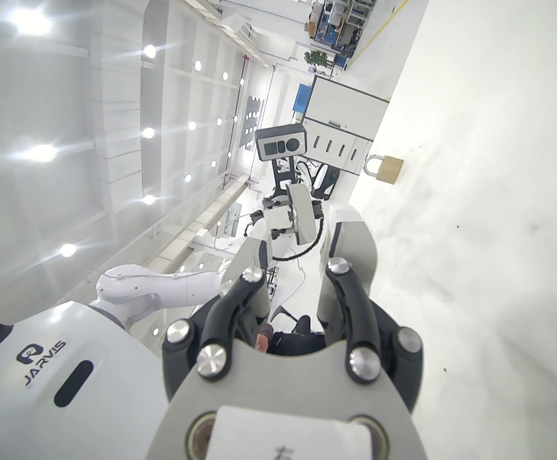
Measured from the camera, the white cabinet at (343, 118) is 223.0 centimetres away.
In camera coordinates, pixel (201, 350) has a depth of 6.0 centimetres.
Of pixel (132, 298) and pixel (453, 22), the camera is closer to pixel (453, 22).
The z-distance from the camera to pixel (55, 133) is 246.8 centimetres.
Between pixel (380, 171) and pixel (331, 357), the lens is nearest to pixel (331, 357).
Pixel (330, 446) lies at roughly 4.0 centimetres from the camera.
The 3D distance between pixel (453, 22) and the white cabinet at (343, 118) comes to 213.5 centimetres.
